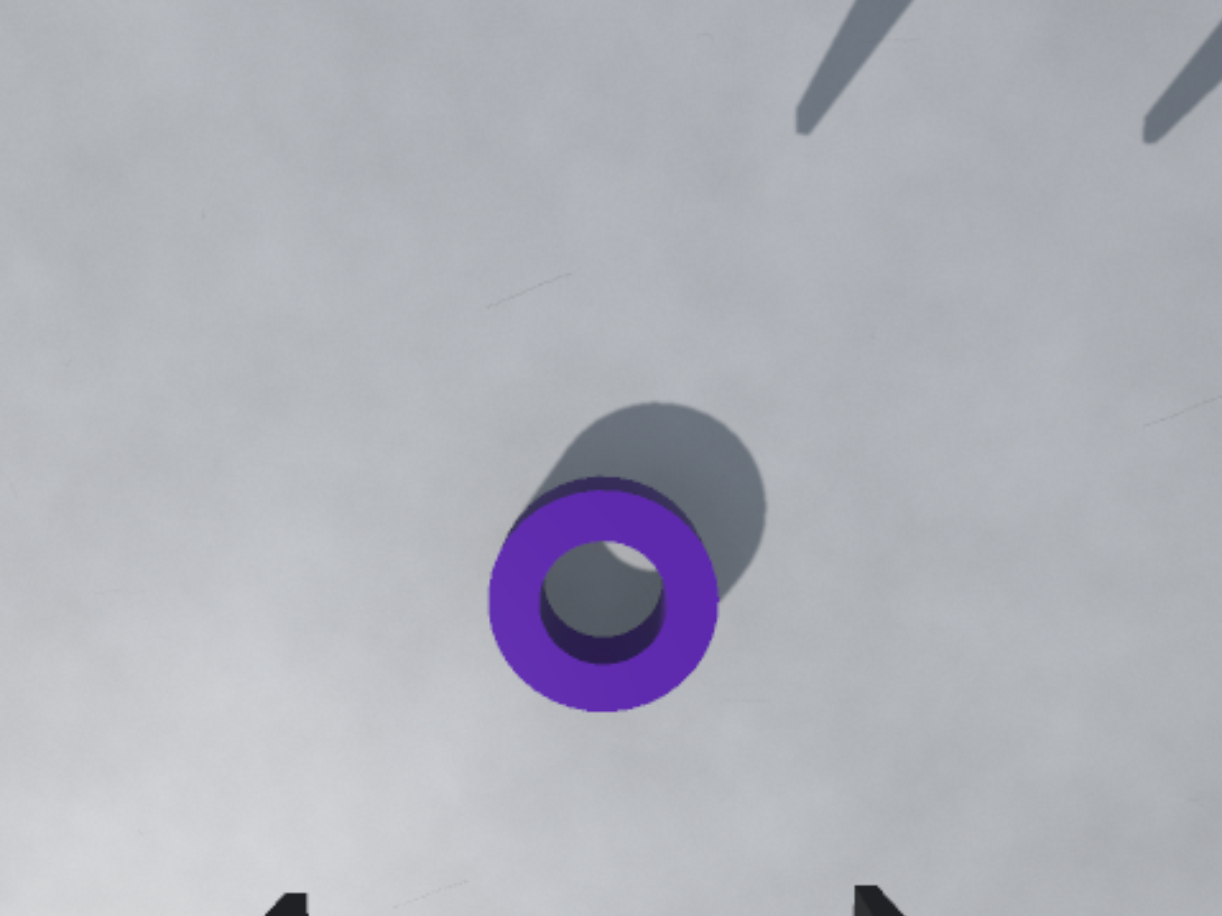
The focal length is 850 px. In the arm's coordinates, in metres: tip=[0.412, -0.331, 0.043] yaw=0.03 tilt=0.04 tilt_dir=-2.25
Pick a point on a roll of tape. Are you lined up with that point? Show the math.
Roll of tape: pixel (628, 654)
Going straight down, the gripper lands at: (592, 617)
Offset right in the image ≈ 0.009 m
Offset up in the image ≈ -0.004 m
Image right, in the arm's axes = (cos(yaw), sin(yaw)) = (cos(0.03), sin(0.03)) = (1.000, 0.030)
Image up, in the arm's axes = (-sin(yaw), cos(yaw)) = (-0.030, 1.000)
Move = offset right · image right + offset up · image up = 0.009 · (1.000, 0.030) + (-0.004) · (-0.030, 1.000) = (0.009, -0.004) m
Goal = tip + move = (0.412, -0.331) + (0.009, -0.004) = (0.421, -0.335) m
Distance to move = √(0.009² + (-0.004)²) = 0.010 m
Lined up (within 0.02 m)? 0.010 < 0.02, so yes
